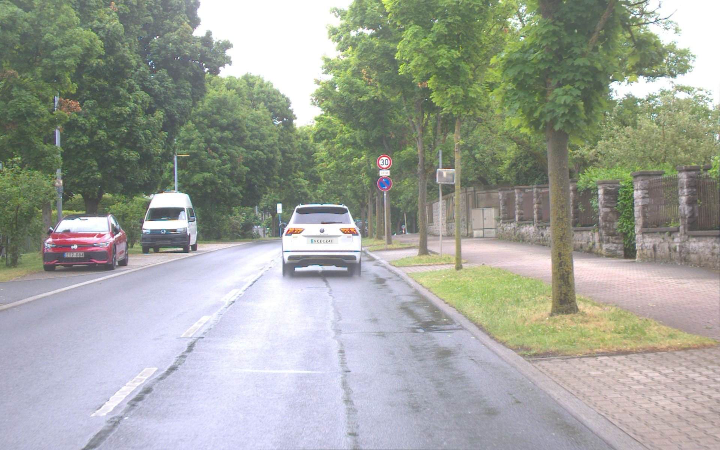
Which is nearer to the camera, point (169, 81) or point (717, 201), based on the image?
point (717, 201)

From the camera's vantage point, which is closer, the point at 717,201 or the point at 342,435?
the point at 342,435

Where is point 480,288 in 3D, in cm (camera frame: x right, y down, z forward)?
(195, 107, 2037)

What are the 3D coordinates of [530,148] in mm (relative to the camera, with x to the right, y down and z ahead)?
(7534, -3133, 56115)

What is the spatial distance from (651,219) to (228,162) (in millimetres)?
50407

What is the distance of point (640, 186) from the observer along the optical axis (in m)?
32.8

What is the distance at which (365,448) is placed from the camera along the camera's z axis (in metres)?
7.83

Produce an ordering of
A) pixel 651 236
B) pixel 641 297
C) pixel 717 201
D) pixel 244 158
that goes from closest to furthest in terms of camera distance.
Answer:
pixel 641 297 → pixel 717 201 → pixel 651 236 → pixel 244 158

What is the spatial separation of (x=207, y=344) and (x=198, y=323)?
2.46 metres

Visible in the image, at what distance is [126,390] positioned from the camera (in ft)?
33.9

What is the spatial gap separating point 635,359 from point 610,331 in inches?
57.0

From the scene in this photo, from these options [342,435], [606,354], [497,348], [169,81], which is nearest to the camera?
[342,435]

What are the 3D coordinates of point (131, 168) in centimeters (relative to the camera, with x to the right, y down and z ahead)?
(-803, -185, 4567)

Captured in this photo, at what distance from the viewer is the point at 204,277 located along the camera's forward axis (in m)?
26.4

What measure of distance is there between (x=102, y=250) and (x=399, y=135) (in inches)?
926

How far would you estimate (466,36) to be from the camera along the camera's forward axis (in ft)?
86.6

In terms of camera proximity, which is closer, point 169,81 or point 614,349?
point 614,349

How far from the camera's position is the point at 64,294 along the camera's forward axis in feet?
69.3

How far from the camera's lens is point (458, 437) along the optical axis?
8.22 metres

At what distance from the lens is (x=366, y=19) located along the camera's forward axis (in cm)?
3396

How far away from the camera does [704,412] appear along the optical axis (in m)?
8.67

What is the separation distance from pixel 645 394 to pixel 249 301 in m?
10.8

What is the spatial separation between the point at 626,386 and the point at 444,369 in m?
2.01
